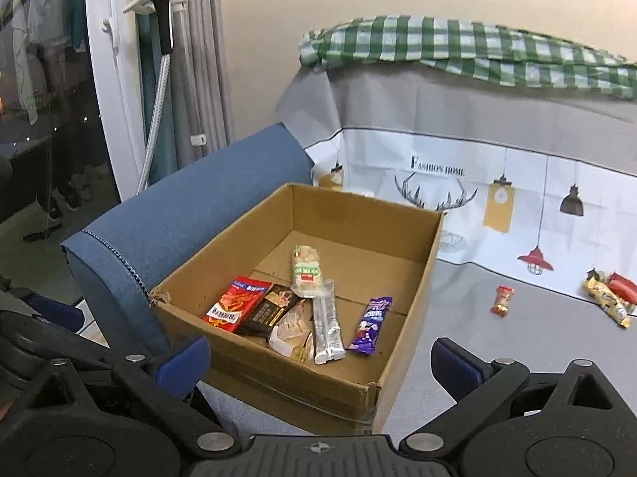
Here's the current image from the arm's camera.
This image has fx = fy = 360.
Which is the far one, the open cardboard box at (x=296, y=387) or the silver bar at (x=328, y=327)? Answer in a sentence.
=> Ranking the open cardboard box at (x=296, y=387) and the silver bar at (x=328, y=327) by depth, the farther comes out as the silver bar.
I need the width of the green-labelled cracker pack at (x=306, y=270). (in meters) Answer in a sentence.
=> The green-labelled cracker pack at (x=306, y=270) has a width of 0.042 m.
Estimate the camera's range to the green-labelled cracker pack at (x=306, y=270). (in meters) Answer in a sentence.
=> The z-distance from the camera to the green-labelled cracker pack at (x=306, y=270) is 0.519 m.
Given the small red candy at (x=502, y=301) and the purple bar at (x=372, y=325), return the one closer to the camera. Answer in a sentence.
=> Between the purple bar at (x=372, y=325) and the small red candy at (x=502, y=301), the nearer to the camera turns out to be the purple bar.
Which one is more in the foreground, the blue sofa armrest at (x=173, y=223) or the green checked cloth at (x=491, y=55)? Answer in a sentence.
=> Out of the blue sofa armrest at (x=173, y=223) and the green checked cloth at (x=491, y=55), closest to the camera is the blue sofa armrest.
